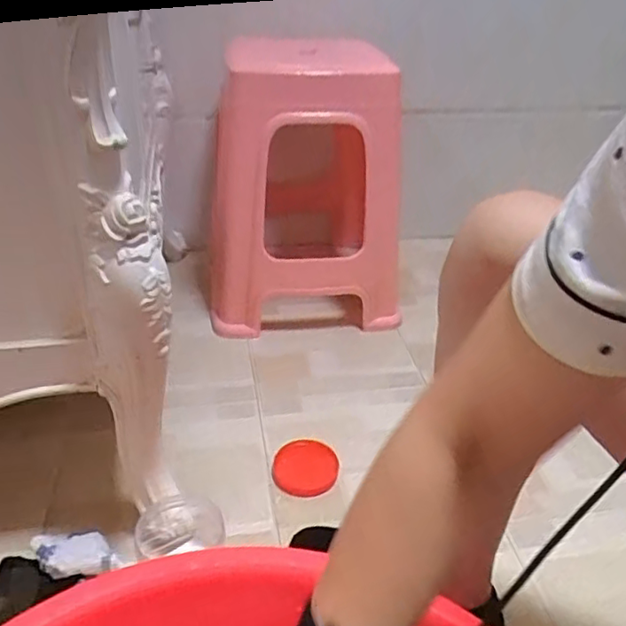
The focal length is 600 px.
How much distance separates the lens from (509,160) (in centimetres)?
155.8

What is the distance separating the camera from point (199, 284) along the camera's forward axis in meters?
1.35

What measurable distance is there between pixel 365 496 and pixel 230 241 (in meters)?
0.79

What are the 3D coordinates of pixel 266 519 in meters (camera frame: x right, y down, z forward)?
(-0.062, 0.276, 0.808)

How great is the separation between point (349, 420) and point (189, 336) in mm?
387

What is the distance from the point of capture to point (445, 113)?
52.91 inches

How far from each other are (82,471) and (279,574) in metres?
0.53

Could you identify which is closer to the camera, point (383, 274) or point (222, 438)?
point (222, 438)

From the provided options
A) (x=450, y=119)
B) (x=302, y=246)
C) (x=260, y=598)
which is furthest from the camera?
(x=302, y=246)

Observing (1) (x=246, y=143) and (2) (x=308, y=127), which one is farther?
(2) (x=308, y=127)

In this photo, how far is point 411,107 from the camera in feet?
4.13

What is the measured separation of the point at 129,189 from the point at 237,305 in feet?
2.02

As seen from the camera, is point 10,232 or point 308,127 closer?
point 10,232

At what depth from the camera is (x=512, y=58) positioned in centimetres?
145.4

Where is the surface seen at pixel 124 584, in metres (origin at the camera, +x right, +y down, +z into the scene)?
(-0.163, 0.235, 0.521)

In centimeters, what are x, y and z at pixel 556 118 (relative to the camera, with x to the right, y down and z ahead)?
(63.8, -51.0, 157.9)

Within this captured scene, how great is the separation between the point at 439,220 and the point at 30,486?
1.05 metres

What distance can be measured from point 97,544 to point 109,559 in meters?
0.03

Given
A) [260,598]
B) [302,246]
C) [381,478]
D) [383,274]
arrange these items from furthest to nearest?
[302,246]
[383,274]
[260,598]
[381,478]

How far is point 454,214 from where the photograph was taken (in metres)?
1.52

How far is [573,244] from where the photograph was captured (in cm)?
27.4

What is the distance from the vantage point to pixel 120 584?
52.0 cm

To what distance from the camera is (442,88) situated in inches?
51.44
